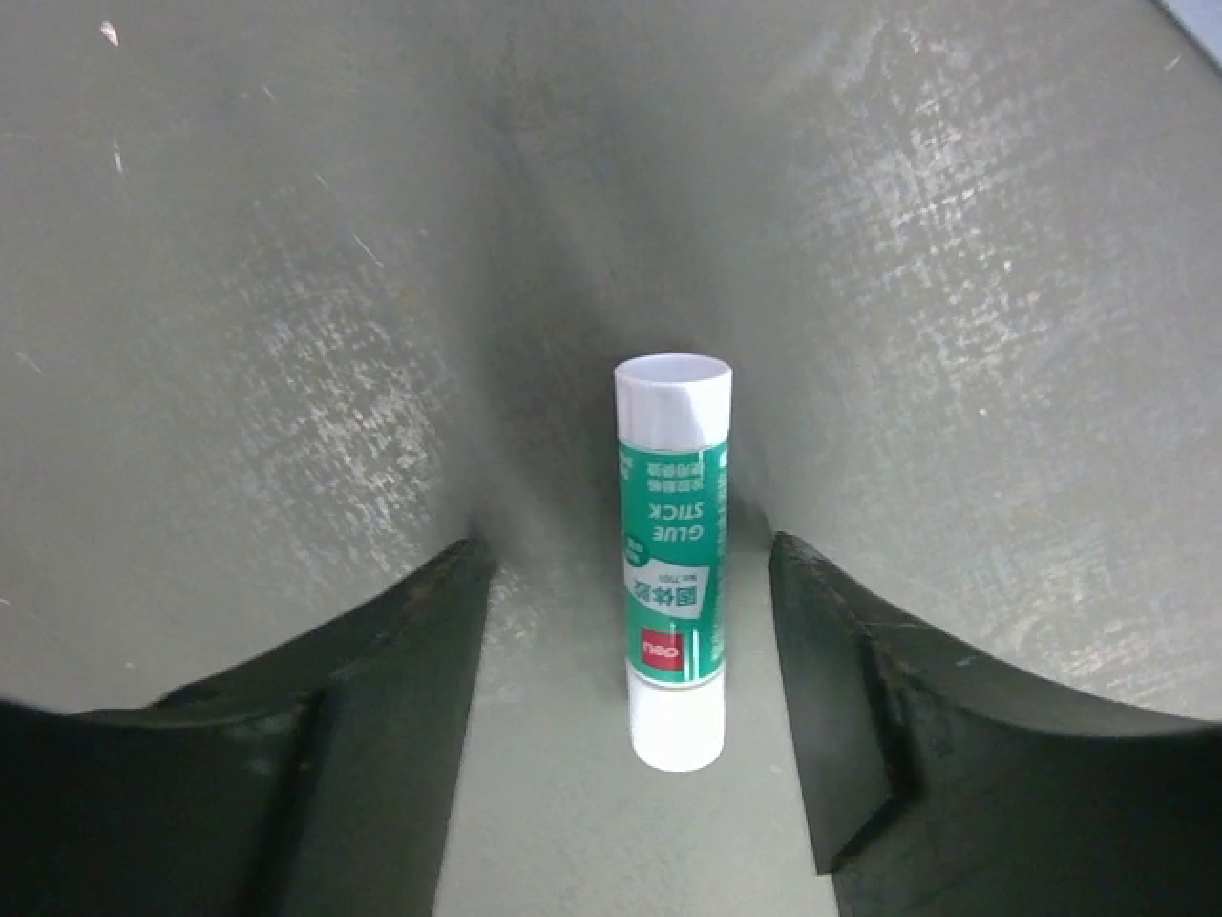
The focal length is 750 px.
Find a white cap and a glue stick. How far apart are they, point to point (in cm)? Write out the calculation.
White cap: pixel (676, 725), depth: about 14.6 cm
Glue stick: pixel (673, 396), depth: about 12.0 cm
Offset across the image: about 6.2 cm
Depth offset = 14.6 - 12.0 = 2.6 cm
Straight-line distance = sqrt(offset across the image^2 + depth offset^2) = sqrt(6.2^2 + 2.6^2) = 6.7 cm
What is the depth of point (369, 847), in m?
0.082
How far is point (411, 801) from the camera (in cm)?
9.6
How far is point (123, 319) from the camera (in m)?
0.130
